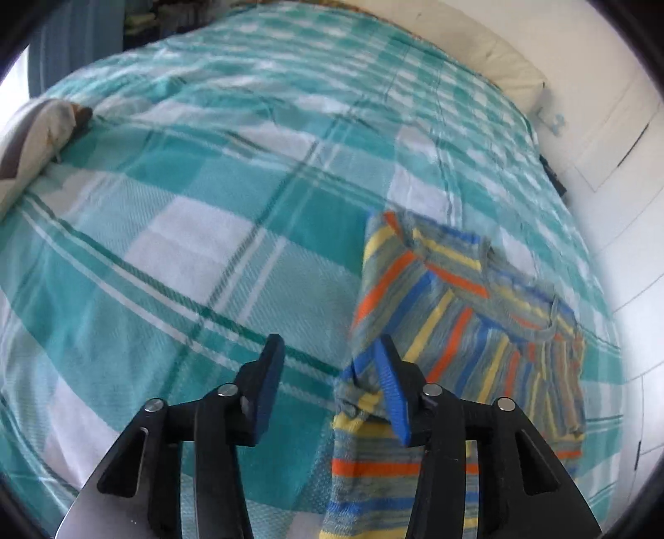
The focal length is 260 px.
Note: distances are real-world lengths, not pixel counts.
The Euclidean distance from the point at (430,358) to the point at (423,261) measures 3.5 in.
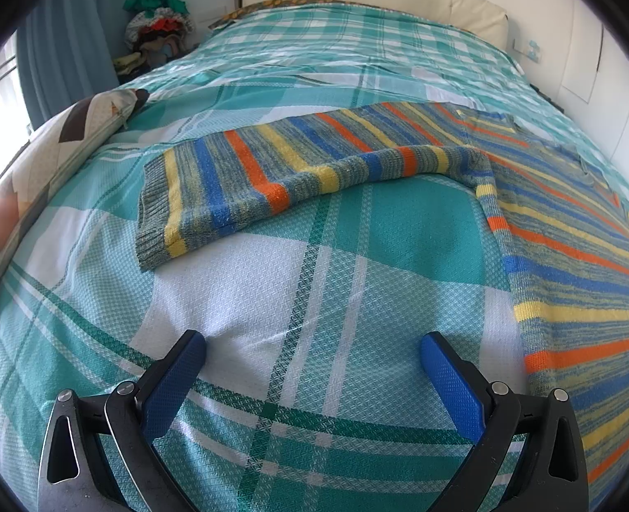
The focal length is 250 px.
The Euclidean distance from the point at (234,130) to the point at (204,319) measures 5.8 in.
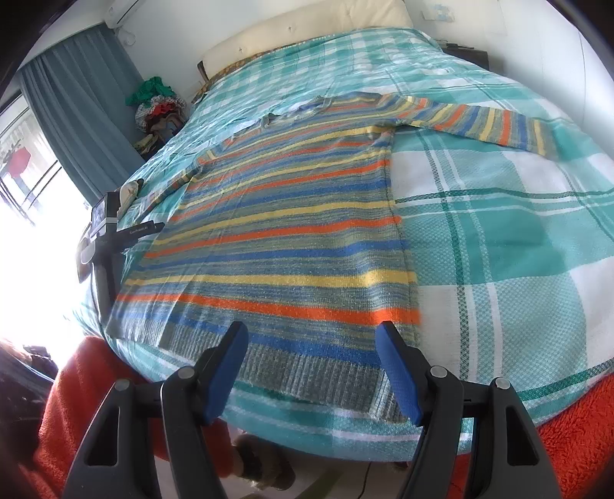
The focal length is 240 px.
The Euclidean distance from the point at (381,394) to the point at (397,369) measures 1.7 in.
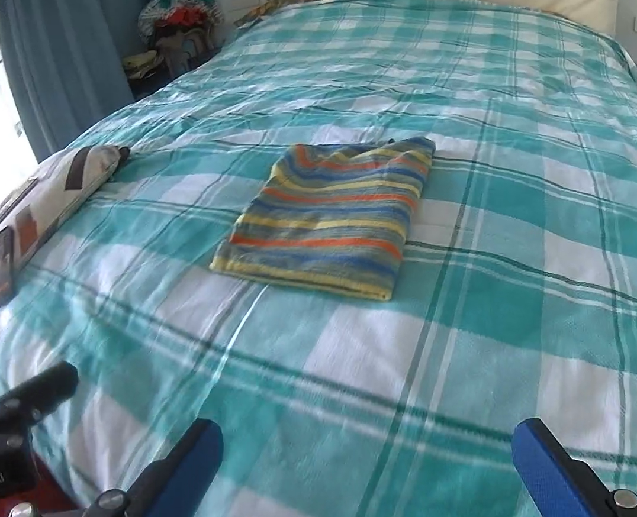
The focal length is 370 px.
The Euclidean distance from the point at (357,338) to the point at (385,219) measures 5.0 in.
